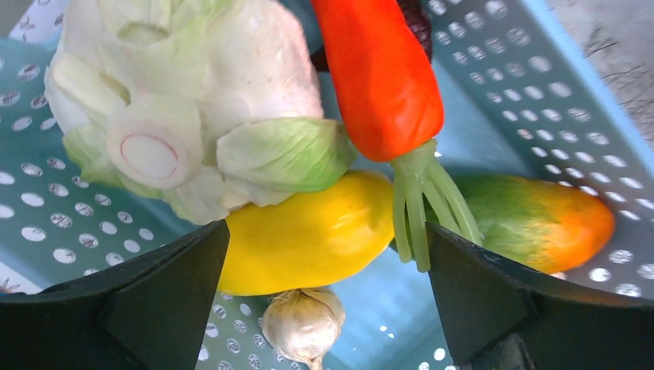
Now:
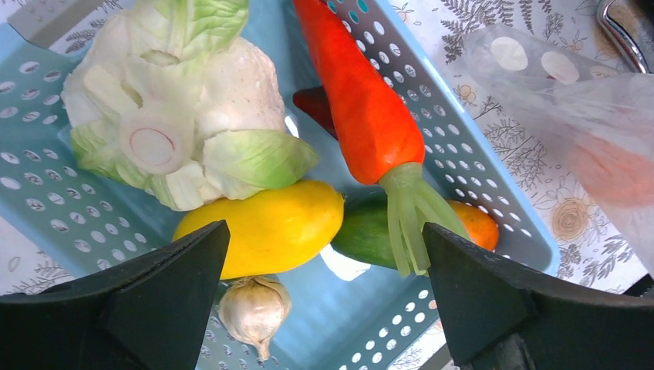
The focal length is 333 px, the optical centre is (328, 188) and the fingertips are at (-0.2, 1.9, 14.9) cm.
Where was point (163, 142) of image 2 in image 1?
[161, 149]
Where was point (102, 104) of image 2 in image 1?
[83, 105]
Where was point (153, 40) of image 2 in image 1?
[130, 8]
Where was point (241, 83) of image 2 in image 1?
[256, 56]
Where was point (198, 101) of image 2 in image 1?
[201, 87]
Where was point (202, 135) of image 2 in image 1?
[213, 132]
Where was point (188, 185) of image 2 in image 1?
[205, 196]
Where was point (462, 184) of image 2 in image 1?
[559, 159]
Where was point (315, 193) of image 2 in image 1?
[367, 192]
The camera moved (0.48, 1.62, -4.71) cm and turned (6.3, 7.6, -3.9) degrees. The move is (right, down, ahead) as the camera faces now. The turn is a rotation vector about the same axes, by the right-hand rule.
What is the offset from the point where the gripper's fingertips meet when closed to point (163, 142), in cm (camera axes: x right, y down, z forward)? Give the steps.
Same point in image 1: (161, 149)
Lens distortion: small
Corrected for the turn = (161, 149) rotated by (-6.3, -7.6, 3.9) degrees = (105, 171)
Shift in x = 105 − 163 = -58 px
Pixels from centre = 105 − 328 = -223 px
Depth = (focal length × move right − pixels from centre × move ahead) / shift = (333 × 0.48 − (-223) × (-4.71)) / (-58) = (159.84 − 1050.33) / (-58) = -890.49 / (-58) = 15.4 cm
Right of the camera = (x − centre x) × depth / focal length = (163 − 328) × 15.4 / 333 = -7.6 cm
Down from the camera = (y − centre y) × depth / focal length = (142 − 188) × 15.4 / 333 = -2.1 cm
Offset = (right, down, depth) − fingertips = (-7.6, -2.1, 15.4) − (-0.2, 1.9, 14.9) = (-7.4, -4.0, 0.5) cm
Between the fingers? no
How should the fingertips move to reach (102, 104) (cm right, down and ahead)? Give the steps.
Same point in image 1: (83, 105)
Lens distortion: small
Corrected for the turn = (83, 105) rotated by (-6.3, -7.6, 3.9) degrees = (21, 116)
Shift in x = 21 − 102 = -81 px
Pixels from centre = 21 − 328 = -307 px
Depth = (focal length × move right − pixels from centre × move ahead) / shift = (333 × 0.48 − (-307) × (-4.71)) / (-81) = (159.84 − 1445.97) / (-81) = -1286.13 / (-81) = 15.9 cm
Right of the camera = (x − centre x) × depth / focal length = (102 − 328) × 15.9 / 333 = -10.8 cm
Down from the camera = (y − centre y) × depth / focal length = (104 − 188) × 15.9 / 333 = -4.0 cm
Offset = (right, down, depth) − fingertips = (-10.8, -4.0, 15.9) − (-0.2, 1.9, 14.9) = (-10.6, -5.9, 1.0) cm
Between the fingers? no
